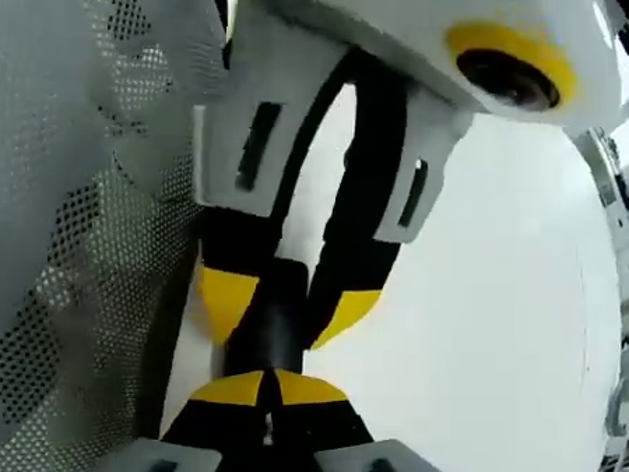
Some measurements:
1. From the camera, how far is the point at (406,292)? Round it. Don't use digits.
nineteen centimetres
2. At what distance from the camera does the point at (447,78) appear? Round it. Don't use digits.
seven centimetres
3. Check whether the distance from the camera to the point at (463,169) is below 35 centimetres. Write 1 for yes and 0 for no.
1
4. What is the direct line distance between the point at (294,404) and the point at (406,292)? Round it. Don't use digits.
thirteen centimetres
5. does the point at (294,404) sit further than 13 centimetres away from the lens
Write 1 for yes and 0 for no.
0
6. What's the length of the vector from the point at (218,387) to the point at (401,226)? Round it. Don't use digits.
nine centimetres
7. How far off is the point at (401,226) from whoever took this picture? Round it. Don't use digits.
twelve centimetres
